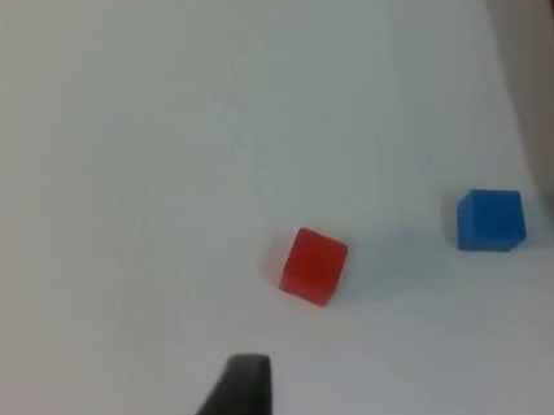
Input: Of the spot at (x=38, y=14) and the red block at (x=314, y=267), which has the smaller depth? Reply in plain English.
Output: Looks like the red block at (x=314, y=267).
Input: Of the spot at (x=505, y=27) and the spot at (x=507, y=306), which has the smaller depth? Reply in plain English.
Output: Looks like the spot at (x=507, y=306).
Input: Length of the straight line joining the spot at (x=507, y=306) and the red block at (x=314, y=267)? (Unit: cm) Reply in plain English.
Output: I'd say 12.0 cm.
